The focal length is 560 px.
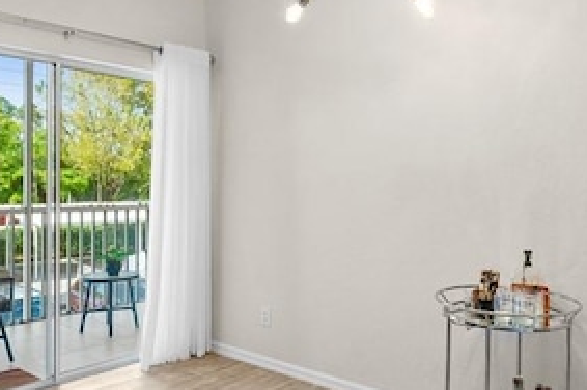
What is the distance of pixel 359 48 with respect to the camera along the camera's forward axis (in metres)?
3.21

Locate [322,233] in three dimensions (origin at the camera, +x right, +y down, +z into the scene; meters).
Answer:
(0.18, 0.23, 3.45)

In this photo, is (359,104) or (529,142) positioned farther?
(359,104)

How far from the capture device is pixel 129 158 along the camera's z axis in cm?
388

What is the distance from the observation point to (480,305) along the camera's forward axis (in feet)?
7.92

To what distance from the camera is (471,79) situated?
9.06ft

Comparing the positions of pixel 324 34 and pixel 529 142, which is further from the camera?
pixel 324 34

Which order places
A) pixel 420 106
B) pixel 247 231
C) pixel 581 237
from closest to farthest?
pixel 581 237
pixel 420 106
pixel 247 231

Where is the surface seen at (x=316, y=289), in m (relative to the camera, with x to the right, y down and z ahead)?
(0.14, 0.58, 3.49)

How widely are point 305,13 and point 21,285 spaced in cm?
240

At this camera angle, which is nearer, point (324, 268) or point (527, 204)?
point (527, 204)

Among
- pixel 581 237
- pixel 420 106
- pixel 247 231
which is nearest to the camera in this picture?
pixel 581 237

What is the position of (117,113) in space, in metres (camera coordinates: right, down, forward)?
(-1.18, -0.55, 3.79)

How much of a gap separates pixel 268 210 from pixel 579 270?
6.34 ft

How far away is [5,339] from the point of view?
3.51 meters

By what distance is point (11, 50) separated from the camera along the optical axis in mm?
3159

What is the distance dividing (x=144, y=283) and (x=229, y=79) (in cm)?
160

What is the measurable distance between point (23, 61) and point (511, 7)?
2.67m

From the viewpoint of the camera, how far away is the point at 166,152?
12.2 feet

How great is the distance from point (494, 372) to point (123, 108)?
2.79 metres

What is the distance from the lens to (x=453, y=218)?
9.39 feet

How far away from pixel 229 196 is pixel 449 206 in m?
1.69

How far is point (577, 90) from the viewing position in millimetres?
2450
